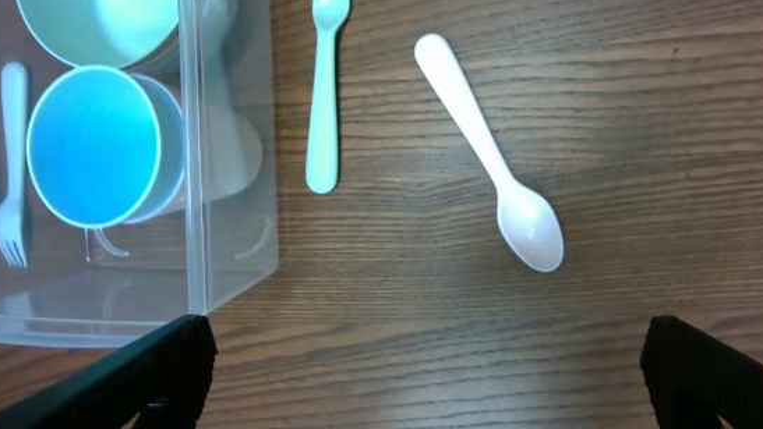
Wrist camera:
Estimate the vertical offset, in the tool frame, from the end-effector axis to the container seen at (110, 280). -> Down by 0.134 metres.
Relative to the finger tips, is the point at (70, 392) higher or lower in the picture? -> Lower.
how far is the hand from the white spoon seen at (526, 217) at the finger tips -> 0.183 metres.
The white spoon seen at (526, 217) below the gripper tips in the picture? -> No.
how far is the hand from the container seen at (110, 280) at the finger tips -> 0.328 metres.
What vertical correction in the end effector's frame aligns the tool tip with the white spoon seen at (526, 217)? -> Down by 0.062 metres.
